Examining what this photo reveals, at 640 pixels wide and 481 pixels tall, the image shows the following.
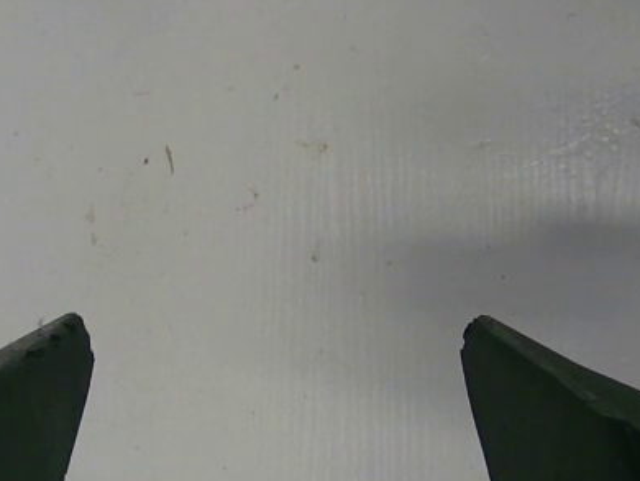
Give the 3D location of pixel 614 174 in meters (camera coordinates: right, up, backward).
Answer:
(0.105, 0.024, -0.235)

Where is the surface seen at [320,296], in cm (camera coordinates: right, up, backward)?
(0.0, -2.6, -29.4)

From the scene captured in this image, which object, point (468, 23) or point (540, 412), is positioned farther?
point (468, 23)

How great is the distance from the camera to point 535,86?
24.6cm

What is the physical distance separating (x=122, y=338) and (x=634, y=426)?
1.024 feet

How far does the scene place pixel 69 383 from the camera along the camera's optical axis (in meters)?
0.13

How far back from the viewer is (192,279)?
32.9 cm

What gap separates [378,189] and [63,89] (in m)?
0.20

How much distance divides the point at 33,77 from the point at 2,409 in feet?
1.08

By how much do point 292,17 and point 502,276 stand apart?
14.8 centimetres

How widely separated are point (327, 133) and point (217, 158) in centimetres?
6.2

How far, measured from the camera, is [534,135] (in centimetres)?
24.7

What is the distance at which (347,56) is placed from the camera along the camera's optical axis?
28.1 cm

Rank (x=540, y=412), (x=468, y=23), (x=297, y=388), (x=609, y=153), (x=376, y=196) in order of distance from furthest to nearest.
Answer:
(x=297, y=388) > (x=376, y=196) > (x=468, y=23) > (x=609, y=153) > (x=540, y=412)

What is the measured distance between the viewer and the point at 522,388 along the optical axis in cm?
11.5

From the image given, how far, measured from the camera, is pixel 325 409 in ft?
0.97

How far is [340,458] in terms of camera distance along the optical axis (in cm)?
29.5

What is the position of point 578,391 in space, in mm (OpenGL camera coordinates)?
(39, -23, -99)

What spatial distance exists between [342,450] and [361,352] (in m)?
0.05

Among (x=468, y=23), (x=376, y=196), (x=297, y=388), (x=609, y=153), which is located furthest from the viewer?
(x=297, y=388)

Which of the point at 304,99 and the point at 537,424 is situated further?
the point at 304,99

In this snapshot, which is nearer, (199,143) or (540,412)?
(540,412)

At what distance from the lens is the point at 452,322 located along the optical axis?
26.7 centimetres
